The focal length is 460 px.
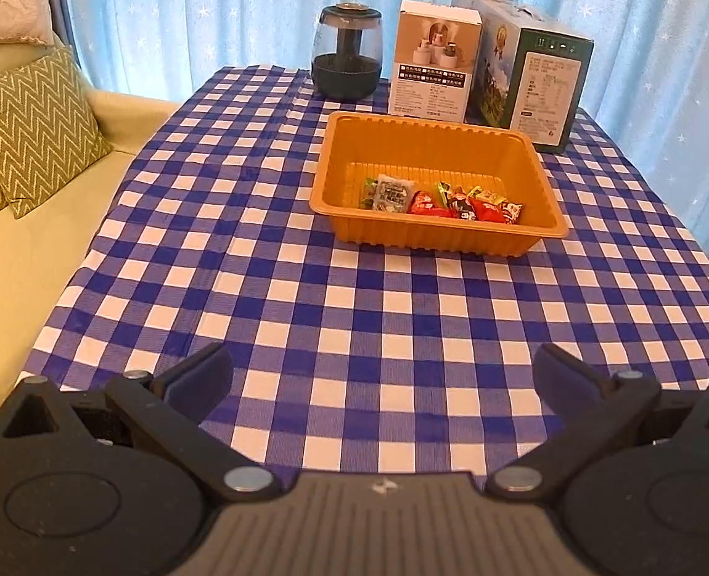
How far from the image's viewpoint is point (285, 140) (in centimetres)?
64.9

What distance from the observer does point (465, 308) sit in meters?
0.453

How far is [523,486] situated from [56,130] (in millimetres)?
1356

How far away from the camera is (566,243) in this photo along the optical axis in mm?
533

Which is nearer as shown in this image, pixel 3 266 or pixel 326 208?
pixel 326 208

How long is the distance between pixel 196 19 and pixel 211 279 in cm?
94.3

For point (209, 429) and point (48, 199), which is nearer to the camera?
point (209, 429)

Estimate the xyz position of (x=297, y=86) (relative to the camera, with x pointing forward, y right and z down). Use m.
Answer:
(0.809, -0.113, -0.380)

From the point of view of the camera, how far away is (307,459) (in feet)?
1.096

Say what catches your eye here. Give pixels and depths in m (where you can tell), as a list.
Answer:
- checked cloth (370,313): 0.441 m
- orange tray (544,190): 0.498 m
- snacks (441,201)

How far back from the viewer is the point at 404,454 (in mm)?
341

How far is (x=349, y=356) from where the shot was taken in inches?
15.92

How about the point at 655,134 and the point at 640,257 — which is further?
the point at 655,134

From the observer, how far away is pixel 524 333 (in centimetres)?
43.3

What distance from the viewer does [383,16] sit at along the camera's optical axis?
91.3cm

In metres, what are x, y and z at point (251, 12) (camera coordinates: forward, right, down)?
(0.994, -0.275, -0.689)

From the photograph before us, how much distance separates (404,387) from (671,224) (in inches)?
20.18

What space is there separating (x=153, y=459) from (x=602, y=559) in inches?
2.58
